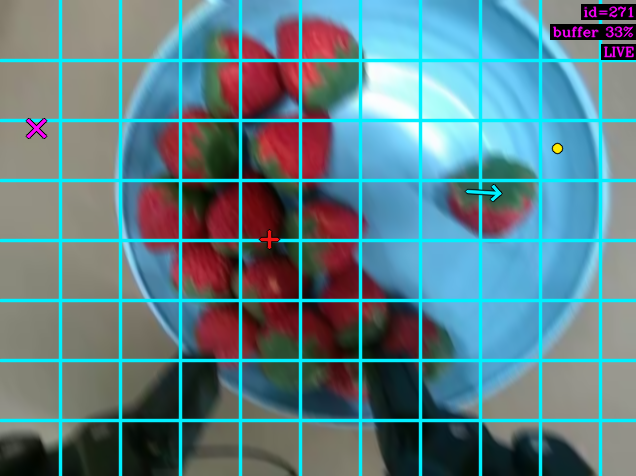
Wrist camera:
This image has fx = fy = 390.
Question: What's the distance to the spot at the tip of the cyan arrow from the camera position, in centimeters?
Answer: 14.0

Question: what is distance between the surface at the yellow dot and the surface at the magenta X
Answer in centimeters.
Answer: 23.4

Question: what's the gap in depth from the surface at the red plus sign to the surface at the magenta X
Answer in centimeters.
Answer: 2.7

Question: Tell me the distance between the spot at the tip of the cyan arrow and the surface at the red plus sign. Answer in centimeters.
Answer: 9.0

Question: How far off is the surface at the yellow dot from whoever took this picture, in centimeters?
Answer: 14.7

